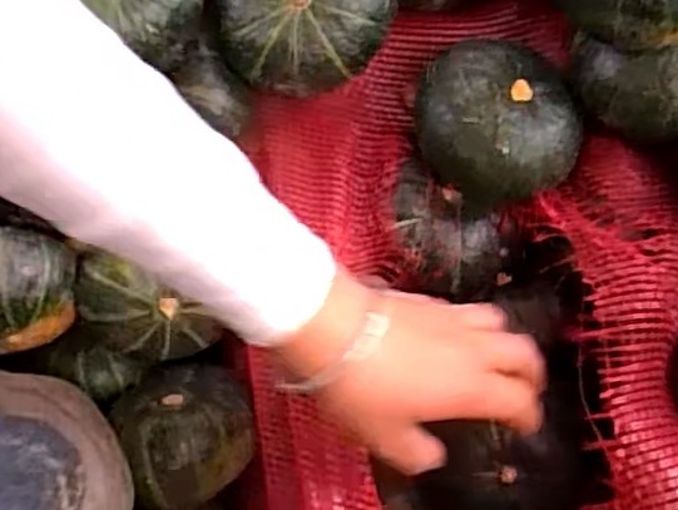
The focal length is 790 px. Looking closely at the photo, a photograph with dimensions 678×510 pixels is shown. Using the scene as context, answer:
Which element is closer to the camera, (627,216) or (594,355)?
(594,355)

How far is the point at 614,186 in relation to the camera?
0.444 metres

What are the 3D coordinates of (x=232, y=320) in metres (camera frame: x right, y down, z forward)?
(-0.045, 0.027, 0.331)

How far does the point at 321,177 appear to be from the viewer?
1.582 ft

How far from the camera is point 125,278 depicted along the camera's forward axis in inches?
17.91

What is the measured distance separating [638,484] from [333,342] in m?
0.167

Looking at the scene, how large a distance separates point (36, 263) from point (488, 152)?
0.863 feet

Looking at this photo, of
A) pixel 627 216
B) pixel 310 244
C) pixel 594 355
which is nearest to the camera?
pixel 310 244

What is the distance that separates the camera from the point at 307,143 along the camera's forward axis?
1.602 feet

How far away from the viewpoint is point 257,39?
0.443 meters

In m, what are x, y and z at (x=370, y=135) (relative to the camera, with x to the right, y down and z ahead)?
(0.019, -0.074, 0.488)

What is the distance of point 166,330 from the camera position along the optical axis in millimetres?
462

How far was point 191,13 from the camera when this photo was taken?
447mm

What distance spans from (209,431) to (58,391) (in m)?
0.089

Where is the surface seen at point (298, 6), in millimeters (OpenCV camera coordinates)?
(-22, -136, 435)

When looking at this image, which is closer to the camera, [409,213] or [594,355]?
[594,355]

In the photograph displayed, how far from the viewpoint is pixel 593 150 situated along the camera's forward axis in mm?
458

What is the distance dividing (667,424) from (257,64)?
290 mm

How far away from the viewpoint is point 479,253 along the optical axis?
0.468 m

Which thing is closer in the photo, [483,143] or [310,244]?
[310,244]

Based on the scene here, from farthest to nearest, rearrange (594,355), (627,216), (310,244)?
(627,216) > (594,355) > (310,244)

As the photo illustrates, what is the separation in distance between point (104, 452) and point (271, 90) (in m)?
0.231

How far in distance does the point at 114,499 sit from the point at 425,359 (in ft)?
0.623
